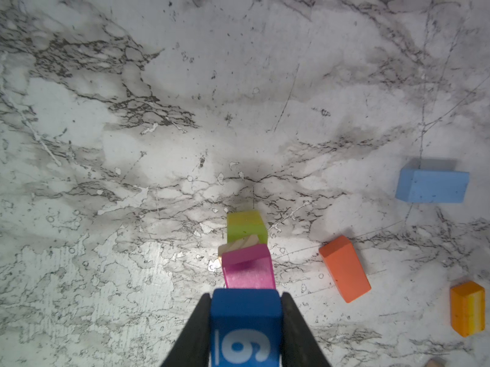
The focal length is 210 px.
Question: With the camera turned upside down around its lens axis, which side of the magenta cube near (247, 268) would the yellow cube near (468, 294) be on, right or left?
Answer: left

Question: If the yellow cube near (468, 294) were turned to face toward the magenta cube near (247, 268), which way would it face in the image, right or left?
Answer: left

